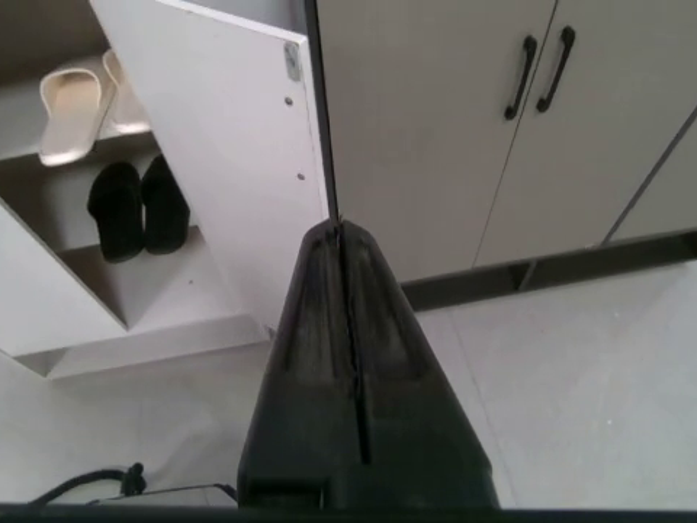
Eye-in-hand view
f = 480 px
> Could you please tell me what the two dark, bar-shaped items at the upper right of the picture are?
Cabinet door handles
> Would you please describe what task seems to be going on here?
The gripper seems to be opening or closing the door of a shoe cabinet.
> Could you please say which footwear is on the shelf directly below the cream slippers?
The black slippers
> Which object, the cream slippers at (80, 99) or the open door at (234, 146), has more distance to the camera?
Looks like the cream slippers.
